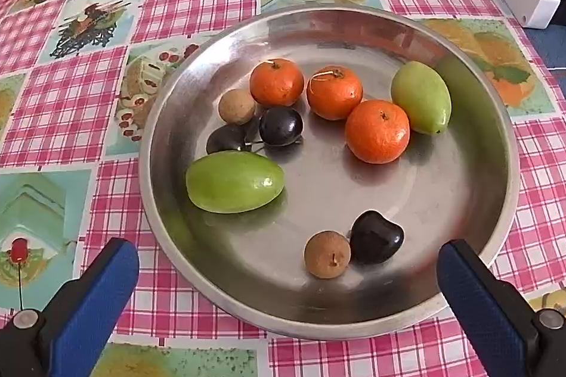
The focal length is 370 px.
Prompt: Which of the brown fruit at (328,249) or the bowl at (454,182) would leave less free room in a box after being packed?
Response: The bowl

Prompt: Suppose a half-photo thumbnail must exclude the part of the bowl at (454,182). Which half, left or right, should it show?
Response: Left

